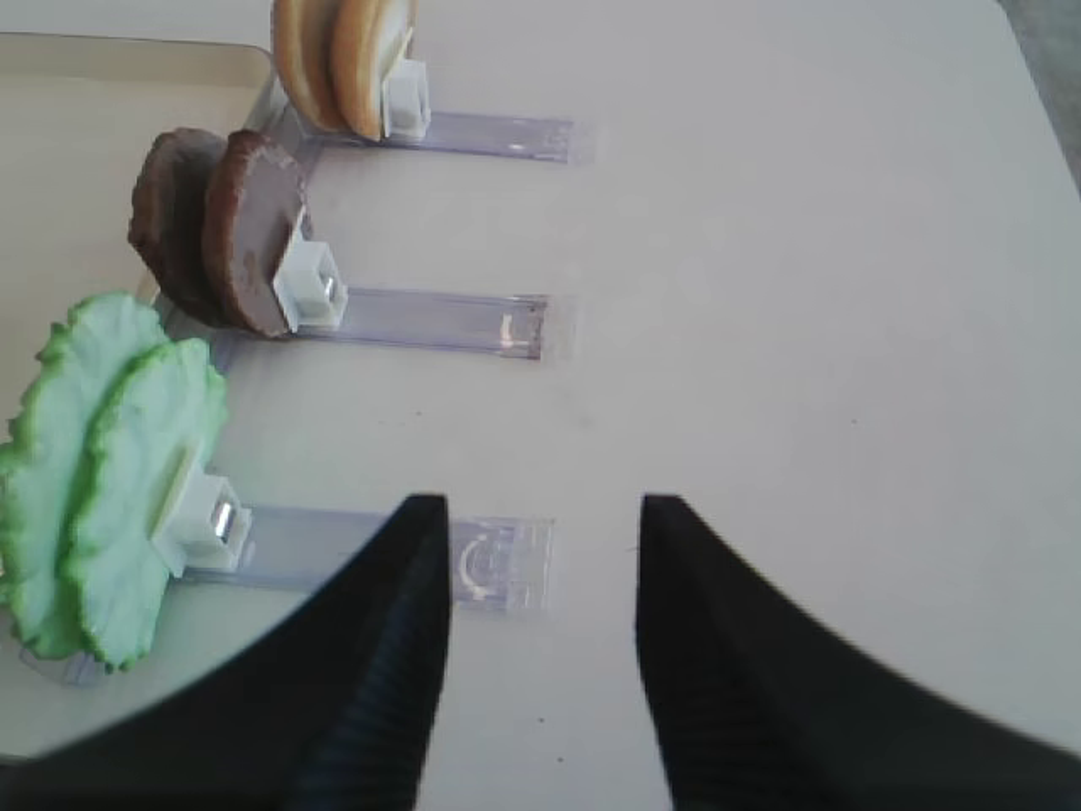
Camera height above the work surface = 32 cm
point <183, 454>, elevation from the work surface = 5 cm
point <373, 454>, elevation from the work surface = 0 cm
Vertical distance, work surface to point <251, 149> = 10 cm
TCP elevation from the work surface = 20 cm
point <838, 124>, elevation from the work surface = 0 cm
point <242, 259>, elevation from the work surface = 7 cm
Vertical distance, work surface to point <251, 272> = 6 cm
